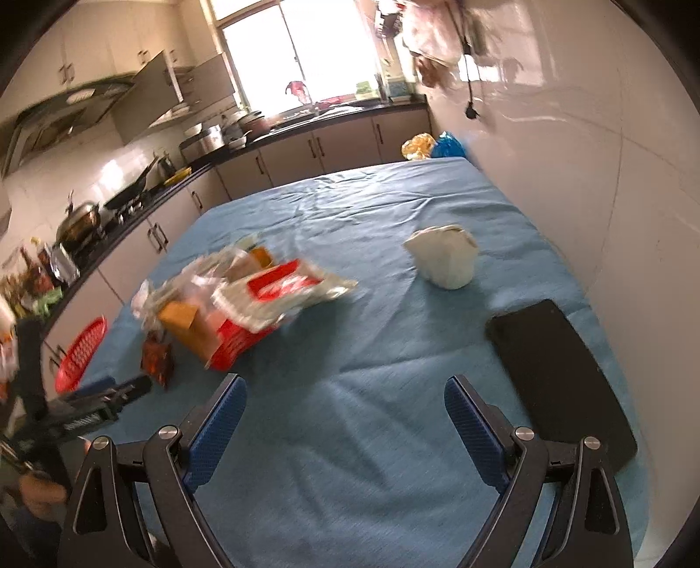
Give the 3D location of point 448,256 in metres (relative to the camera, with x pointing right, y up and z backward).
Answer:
(0.094, 0.041, -0.230)

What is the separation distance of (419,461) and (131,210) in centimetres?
159.8

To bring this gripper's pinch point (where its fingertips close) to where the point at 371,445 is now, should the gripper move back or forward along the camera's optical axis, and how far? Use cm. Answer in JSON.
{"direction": "forward", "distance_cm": 3.0}

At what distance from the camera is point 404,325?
0.750 ft

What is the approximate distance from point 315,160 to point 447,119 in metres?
0.91

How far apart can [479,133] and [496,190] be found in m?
0.43

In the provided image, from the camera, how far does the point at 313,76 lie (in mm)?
1552

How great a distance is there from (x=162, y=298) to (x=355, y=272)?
0.779 ft

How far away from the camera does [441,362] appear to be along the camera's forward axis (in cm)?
19.2

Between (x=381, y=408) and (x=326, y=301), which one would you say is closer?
(x=381, y=408)

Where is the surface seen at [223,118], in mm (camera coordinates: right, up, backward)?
(-1046, 1568, -1741)

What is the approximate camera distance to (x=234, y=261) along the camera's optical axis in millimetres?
296

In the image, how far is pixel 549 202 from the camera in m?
0.38

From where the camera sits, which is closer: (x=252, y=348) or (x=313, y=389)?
(x=313, y=389)

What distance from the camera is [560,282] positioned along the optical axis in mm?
210

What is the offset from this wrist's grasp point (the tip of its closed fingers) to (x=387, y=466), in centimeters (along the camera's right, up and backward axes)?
(2.6, -6.8, -1.6)

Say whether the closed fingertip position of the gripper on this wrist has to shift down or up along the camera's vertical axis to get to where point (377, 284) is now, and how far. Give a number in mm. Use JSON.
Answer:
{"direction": "up", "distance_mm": 54}

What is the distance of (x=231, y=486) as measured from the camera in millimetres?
153

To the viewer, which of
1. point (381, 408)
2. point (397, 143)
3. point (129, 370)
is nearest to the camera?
point (381, 408)

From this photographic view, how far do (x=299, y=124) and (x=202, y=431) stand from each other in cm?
187.2

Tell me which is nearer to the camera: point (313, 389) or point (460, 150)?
point (313, 389)

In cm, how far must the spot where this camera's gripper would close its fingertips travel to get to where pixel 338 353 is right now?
9.6

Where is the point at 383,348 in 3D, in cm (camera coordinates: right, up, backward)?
(3.2, -3.9, -21.6)

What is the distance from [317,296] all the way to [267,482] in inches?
6.53

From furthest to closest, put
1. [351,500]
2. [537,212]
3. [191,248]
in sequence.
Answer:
[191,248]
[537,212]
[351,500]

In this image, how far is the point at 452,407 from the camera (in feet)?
0.32

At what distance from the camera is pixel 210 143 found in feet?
4.83
